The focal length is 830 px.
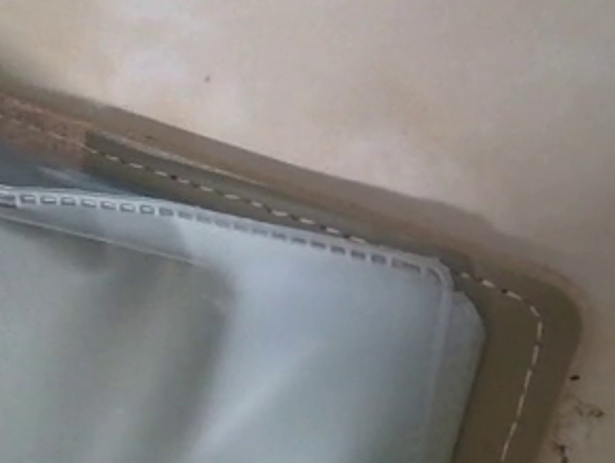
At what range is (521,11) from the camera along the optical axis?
0.245 ft

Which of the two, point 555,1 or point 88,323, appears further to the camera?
point 88,323

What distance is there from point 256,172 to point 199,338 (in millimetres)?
19

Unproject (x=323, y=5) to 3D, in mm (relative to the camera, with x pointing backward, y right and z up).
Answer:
(-83, 2, 22)

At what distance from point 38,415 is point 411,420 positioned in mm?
44

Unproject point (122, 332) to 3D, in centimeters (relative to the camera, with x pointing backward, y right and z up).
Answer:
(-9.4, -2.1, -1.1)

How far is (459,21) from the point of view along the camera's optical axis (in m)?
0.077

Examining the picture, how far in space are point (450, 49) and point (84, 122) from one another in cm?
4.5

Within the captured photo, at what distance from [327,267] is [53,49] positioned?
0.042m

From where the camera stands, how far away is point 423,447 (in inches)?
3.41

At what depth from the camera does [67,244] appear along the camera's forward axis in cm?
9.2

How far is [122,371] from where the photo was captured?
0.095 m

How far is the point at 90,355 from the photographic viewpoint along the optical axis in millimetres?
95

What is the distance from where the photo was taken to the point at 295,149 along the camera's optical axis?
8.8 cm

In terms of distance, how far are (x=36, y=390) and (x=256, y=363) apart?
0.027 meters

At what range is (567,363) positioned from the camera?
81mm

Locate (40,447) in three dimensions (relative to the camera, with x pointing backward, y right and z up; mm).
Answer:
(-98, -31, -26)

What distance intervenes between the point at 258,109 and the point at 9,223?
0.099 ft

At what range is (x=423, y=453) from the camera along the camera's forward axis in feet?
0.285
